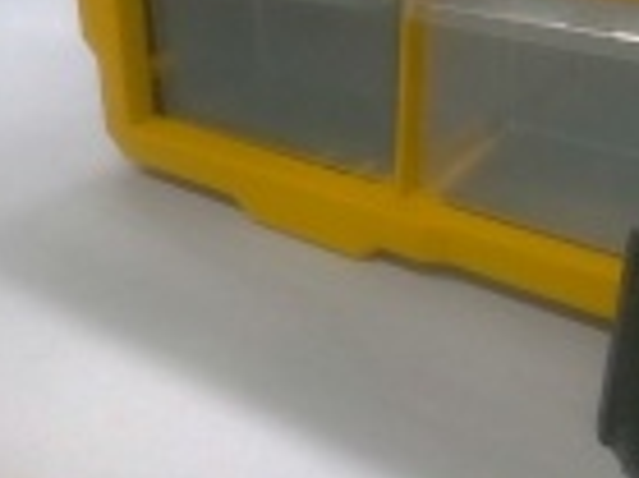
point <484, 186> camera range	33.7 cm.
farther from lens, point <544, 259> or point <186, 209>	Point <186, 209>.
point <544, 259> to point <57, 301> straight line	16.0 cm.
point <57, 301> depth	34.0 cm.
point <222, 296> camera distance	34.3 cm.
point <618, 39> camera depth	27.5 cm.
